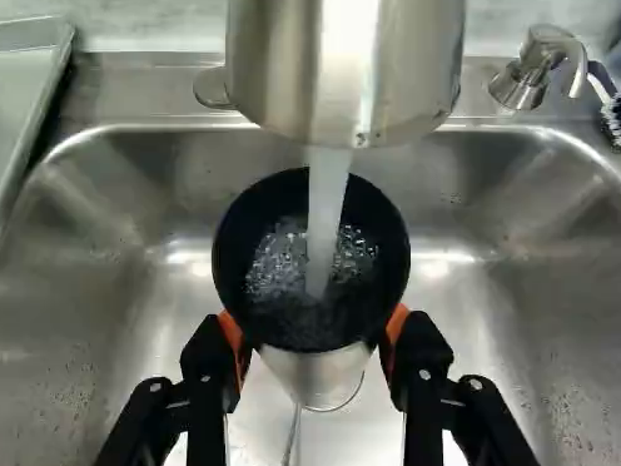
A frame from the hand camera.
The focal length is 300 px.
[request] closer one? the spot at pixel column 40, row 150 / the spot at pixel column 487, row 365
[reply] the spot at pixel column 40, row 150
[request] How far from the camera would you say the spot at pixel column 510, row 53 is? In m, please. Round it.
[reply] ~0.34 metres
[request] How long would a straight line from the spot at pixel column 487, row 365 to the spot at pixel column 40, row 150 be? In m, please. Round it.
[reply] ~0.54 metres
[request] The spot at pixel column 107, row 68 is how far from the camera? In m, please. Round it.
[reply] ~0.32 metres
